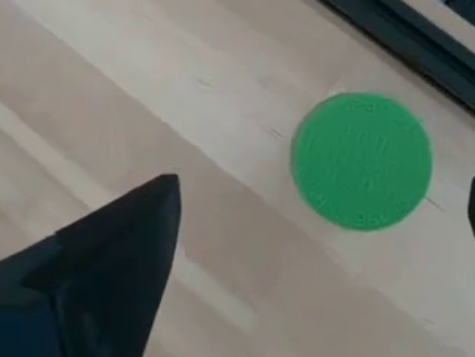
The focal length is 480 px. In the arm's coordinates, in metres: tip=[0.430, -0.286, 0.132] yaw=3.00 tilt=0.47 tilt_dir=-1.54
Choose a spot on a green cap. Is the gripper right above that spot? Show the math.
Green cap: at (362, 159)
Where the gripper would land: (324, 199)
Gap right in the image ~ 0.011 m
Gap up in the image ~ 0.013 m
Image right, in the arm's axes = (cos(yaw), sin(yaw)) = (cos(3.00), sin(3.00)) = (-0.990, 0.141)
Image up, in the arm's axes = (-sin(yaw), cos(yaw)) = (-0.141, -0.990)
Move = gap right * image right + gap up * image up = 0.011 * (-0.990, 0.141) + 0.013 * (-0.141, -0.990) = (-0.013, -0.011) m
New position = tip + move = (0.430, -0.286) + (-0.013, -0.011) = (0.417, -0.297) m
Length of the move = sqrt((-0.013)**2 + (-0.011)**2) = 0.017 m
Lined up (within 0.02 m)? 0.017 < 0.02, so yes
